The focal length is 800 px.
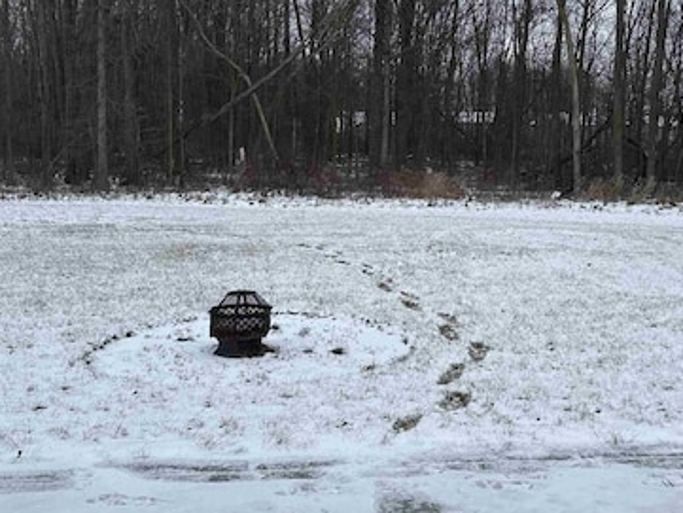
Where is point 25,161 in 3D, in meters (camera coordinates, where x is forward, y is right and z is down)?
(24.14, -9.17, -2.79)

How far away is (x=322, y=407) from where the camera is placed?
4.27 meters

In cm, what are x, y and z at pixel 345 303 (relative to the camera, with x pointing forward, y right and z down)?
(694, 4, 41)

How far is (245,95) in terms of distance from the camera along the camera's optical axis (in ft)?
72.5

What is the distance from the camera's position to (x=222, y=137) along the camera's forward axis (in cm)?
2657

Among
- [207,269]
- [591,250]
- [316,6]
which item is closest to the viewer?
[207,269]

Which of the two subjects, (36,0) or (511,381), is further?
(36,0)

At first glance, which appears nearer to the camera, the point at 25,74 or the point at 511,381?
the point at 511,381

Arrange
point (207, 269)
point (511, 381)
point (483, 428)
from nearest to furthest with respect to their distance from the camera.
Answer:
point (483, 428) < point (511, 381) < point (207, 269)

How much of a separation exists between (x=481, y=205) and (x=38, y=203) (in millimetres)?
9323

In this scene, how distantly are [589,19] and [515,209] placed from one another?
13046 mm

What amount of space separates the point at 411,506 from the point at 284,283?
4884 millimetres

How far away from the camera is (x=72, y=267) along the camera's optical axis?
875cm

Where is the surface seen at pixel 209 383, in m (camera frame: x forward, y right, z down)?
(4.71, -0.75, 0.72)

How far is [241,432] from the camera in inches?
156

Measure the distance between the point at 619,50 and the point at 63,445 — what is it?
20.2m

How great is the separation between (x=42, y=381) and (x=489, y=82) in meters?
33.1

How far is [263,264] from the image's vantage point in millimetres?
9114

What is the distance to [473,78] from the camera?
36324mm

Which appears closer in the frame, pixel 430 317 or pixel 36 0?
pixel 430 317

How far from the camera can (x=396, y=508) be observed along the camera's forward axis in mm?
3141

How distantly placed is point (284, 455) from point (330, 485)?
39cm

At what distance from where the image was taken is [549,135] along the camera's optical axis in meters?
29.7
